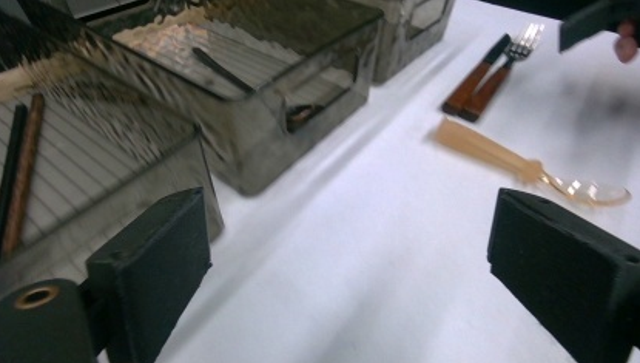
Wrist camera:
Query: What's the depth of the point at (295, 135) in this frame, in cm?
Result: roughly 22.3 cm
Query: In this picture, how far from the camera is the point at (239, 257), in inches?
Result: roughly 7.6 in
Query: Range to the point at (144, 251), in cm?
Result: roughly 6.5 cm
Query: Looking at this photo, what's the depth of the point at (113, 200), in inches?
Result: roughly 5.0 in
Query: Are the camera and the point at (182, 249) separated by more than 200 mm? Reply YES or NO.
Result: NO
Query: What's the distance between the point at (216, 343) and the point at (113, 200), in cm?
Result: roughly 8.5 cm
